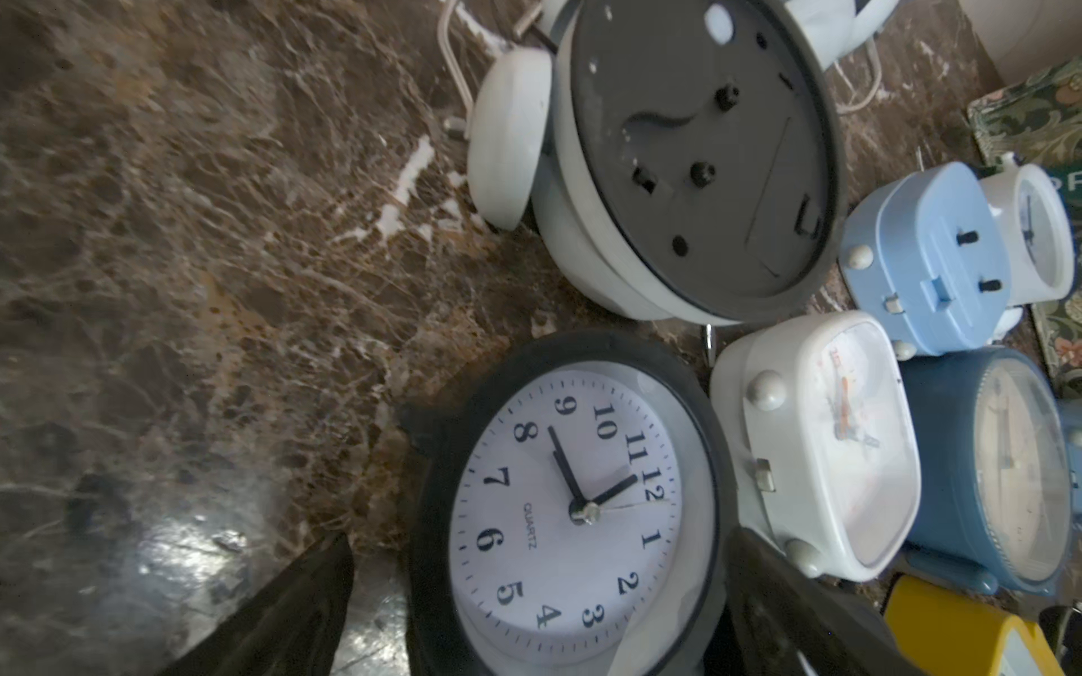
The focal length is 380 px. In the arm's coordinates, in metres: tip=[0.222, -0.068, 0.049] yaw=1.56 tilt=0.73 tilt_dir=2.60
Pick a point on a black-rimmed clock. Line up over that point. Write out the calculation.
Black-rimmed clock: pixel (579, 502)
Where the gripper would land: (522, 538)
Gap right in the picture ≈ 0.018 m
Gap up in the picture ≈ 0.007 m
Picture right, in the arm's axes = (cos(yaw), sin(yaw)) = (cos(1.56), sin(1.56)) = (0.011, 1.000)
Picture up, in the arm's axes = (-sin(yaw), cos(yaw)) = (-1.000, 0.011)
Move = gap right * picture right + gap up * picture up = 0.018 * (0.011, 1.000) + 0.007 * (-1.000, 0.011) = (-0.007, 0.018) m
Goal = tip + move = (0.222, -0.068) + (-0.007, 0.018) = (0.215, -0.050) m
Distance to move = sqrt((-0.007)^2 + 0.018^2) = 0.019 m
Already lined up (within 0.02 m)? 0.019 < 0.02, so yes
